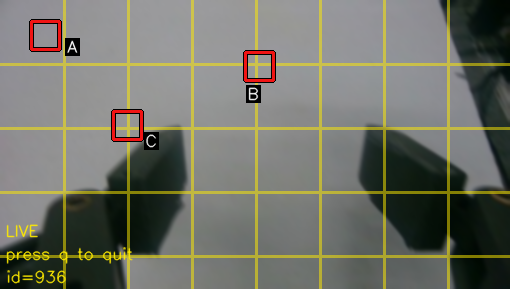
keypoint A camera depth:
23.5 centimetres.
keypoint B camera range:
18.3 centimetres.
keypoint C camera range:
16.5 centimetres.
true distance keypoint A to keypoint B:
20.4 centimetres.
